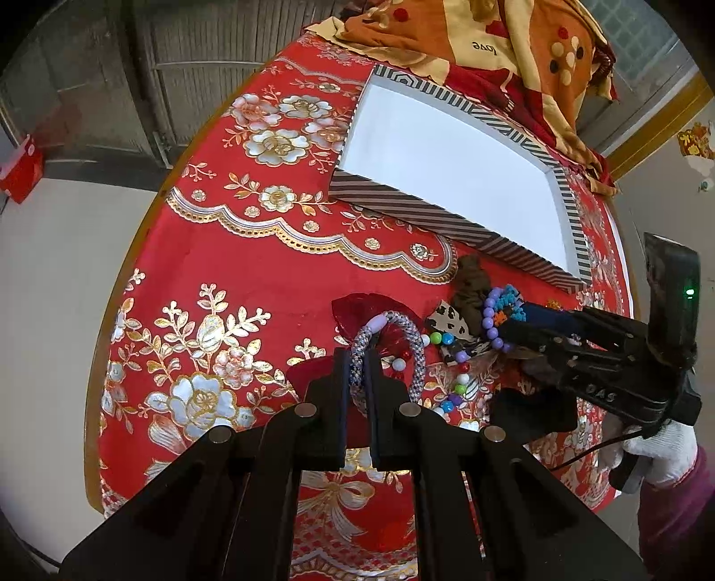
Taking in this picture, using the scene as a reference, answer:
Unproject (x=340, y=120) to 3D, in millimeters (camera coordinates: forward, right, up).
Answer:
(267, -15, 193)

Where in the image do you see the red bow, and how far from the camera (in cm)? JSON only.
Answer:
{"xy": [362, 309], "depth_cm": 19.1}

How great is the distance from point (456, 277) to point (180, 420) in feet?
0.825

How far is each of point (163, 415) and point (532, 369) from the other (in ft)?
1.022

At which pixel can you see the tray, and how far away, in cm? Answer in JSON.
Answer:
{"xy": [447, 148], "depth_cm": 29.1}

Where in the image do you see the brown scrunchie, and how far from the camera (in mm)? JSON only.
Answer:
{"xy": [472, 284], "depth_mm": 217}

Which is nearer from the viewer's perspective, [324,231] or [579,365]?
[579,365]

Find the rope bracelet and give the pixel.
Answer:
(408,332)

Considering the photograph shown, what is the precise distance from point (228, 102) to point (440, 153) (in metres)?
0.252

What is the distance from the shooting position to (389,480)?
0.172 metres

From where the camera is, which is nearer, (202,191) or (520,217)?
(202,191)

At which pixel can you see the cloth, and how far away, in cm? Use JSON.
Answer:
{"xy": [233, 250], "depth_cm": 19.5}

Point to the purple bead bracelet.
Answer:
[489,320]

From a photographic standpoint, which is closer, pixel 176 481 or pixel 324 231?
pixel 176 481

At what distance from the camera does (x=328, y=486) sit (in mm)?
162

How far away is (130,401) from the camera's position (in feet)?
0.454

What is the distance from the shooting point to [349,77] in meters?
0.305

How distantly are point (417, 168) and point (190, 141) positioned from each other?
116.6 centimetres

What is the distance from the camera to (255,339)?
0.182 metres

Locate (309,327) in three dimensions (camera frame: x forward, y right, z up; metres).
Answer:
(0.194, -0.032, -0.025)

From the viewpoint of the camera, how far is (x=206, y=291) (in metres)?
0.181

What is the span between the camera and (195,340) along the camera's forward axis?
17.0 centimetres

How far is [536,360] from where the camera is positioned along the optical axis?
8.21 inches
